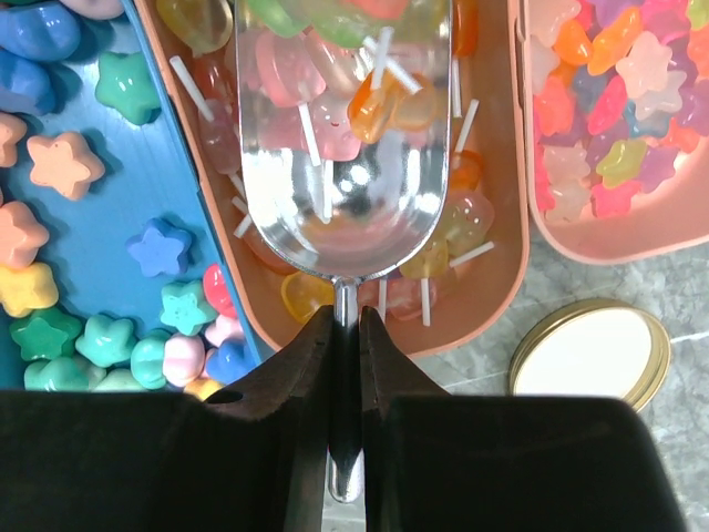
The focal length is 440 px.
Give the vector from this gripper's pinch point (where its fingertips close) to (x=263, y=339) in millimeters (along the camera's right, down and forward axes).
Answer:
(-30, 8, 5)

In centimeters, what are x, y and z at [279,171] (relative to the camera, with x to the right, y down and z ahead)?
(-2.3, -2.6, 12.1)

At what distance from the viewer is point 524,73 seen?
13.0 centimetres

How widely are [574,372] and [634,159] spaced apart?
118 mm

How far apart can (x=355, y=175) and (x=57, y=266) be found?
0.133 m

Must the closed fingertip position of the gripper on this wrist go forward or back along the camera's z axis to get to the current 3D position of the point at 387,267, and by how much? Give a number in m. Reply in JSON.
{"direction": "back", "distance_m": 0.024}

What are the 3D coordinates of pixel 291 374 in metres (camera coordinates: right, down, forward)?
(-0.014, 0.023, 0.089)

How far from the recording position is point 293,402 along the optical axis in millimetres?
71

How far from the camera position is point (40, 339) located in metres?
0.169

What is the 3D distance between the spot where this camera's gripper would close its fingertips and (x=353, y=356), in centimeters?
3.8

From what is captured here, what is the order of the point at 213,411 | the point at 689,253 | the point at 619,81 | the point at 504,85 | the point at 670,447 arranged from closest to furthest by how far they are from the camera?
the point at 213,411
the point at 504,85
the point at 619,81
the point at 689,253
the point at 670,447

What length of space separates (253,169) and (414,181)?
0.045m

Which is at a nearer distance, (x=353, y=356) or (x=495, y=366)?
(x=353, y=356)

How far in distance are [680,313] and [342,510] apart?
219 mm

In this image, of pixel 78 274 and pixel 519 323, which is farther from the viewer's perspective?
pixel 519 323

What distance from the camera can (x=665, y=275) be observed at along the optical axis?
8.67 inches

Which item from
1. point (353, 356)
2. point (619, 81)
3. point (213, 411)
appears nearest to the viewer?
point (213, 411)

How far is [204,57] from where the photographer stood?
0.445ft

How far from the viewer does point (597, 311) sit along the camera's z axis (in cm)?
21.3

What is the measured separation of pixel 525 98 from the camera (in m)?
0.133

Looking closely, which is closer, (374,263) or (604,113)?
(374,263)

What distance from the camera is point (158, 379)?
0.179m

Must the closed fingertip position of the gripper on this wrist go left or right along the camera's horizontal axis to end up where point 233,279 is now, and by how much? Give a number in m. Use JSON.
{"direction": "left", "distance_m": 0.038}

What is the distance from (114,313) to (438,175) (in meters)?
0.147

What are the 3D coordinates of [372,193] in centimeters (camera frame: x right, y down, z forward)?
(0.3, -2.0, 12.3)

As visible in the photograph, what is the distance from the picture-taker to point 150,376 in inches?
6.86

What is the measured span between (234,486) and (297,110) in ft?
0.326
